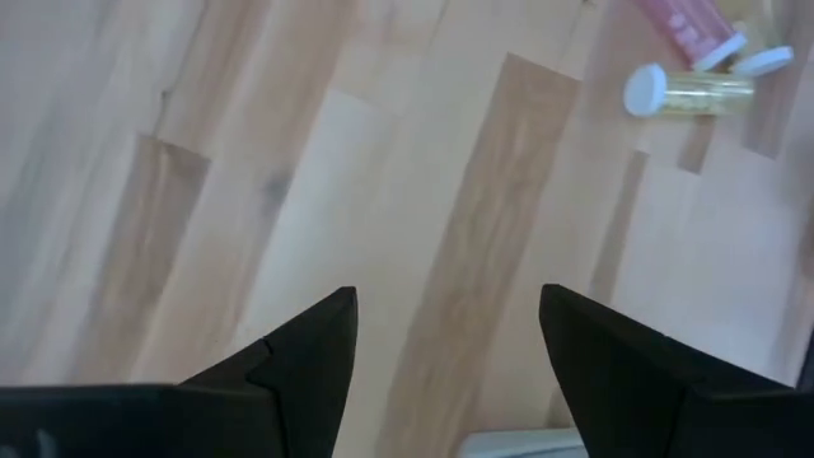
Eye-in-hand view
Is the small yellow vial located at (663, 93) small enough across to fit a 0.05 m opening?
Yes.
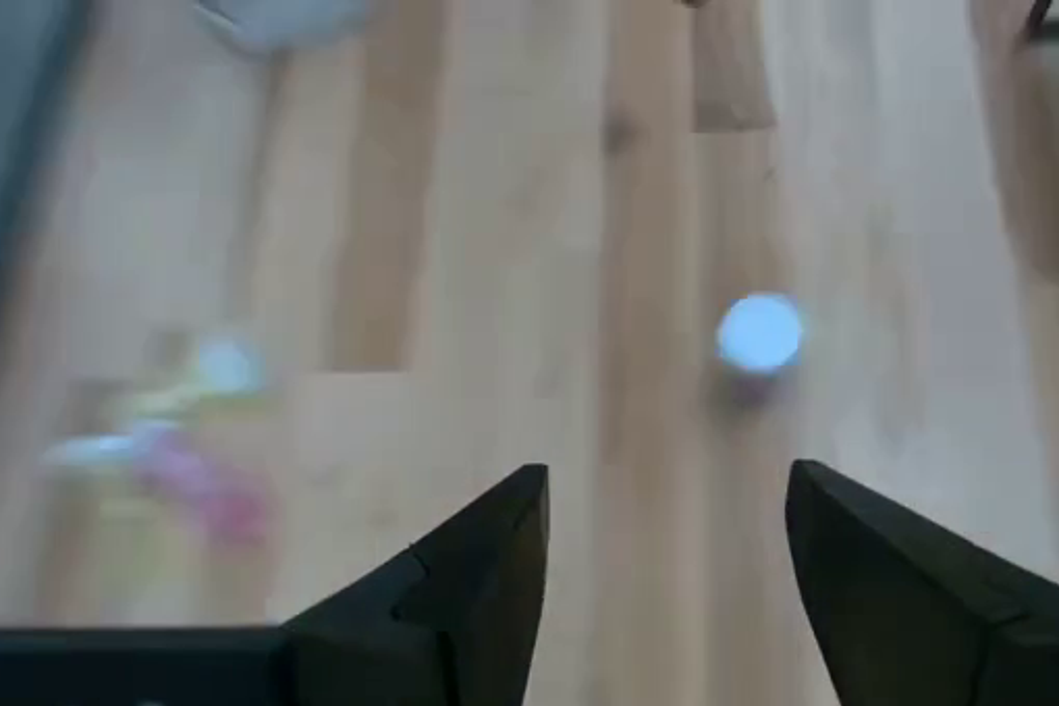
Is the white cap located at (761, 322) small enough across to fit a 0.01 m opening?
No.
